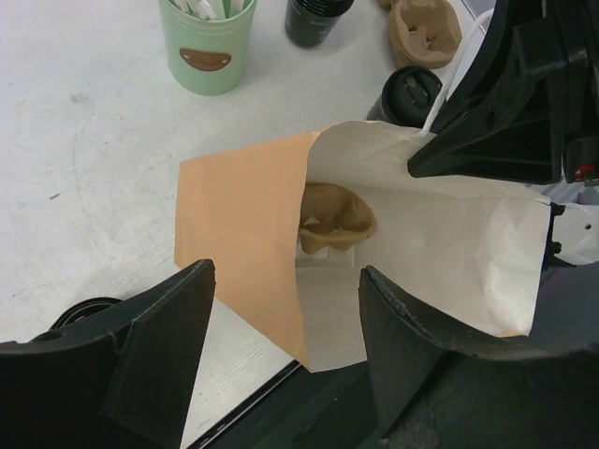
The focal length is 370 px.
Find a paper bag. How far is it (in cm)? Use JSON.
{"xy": [459, 240], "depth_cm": 32.9}
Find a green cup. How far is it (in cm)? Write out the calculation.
Location: (207, 50)
Edges: (166, 47), (246, 47)
Span in the image = 246 − 166 = 80 px
Physical span ≈ 9.6 cm
Depth = focal length × physical span / span in the image = 370 × 9.6 / 80 = 44.4 cm
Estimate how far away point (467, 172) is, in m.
0.217
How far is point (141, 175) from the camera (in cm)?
47.3
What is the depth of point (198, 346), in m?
0.130
